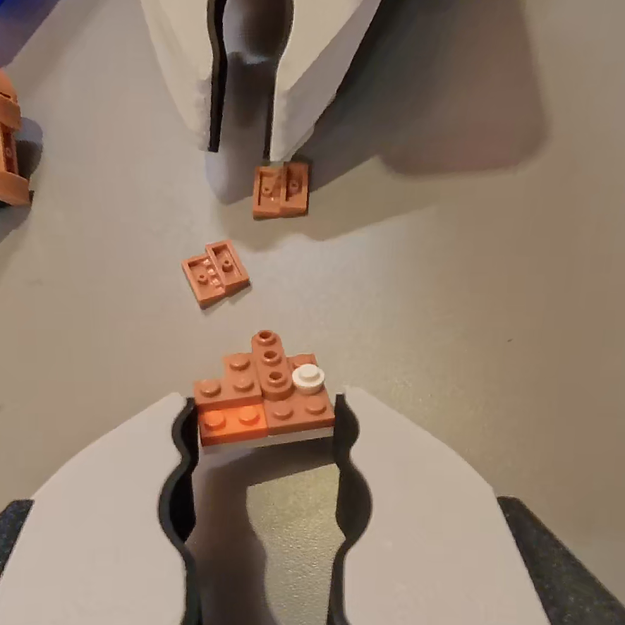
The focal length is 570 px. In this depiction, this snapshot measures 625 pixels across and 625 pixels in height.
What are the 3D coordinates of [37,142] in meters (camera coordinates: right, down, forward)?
(-0.101, -0.058, 0.217)

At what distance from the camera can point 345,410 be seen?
0.120 meters

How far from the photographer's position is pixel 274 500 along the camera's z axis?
14.3 centimetres

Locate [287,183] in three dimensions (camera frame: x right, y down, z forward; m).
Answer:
(-0.009, -0.036, 0.188)

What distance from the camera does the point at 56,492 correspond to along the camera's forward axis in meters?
0.087

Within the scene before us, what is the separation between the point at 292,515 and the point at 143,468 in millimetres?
58

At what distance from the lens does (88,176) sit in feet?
0.675

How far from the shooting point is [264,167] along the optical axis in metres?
0.190

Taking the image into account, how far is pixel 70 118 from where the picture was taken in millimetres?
220

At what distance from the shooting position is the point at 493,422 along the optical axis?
14.6 cm

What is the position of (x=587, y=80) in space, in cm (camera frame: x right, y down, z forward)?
(7.9, -6.3, 19.3)

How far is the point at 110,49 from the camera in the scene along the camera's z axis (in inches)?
9.17

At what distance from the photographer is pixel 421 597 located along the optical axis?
71 mm
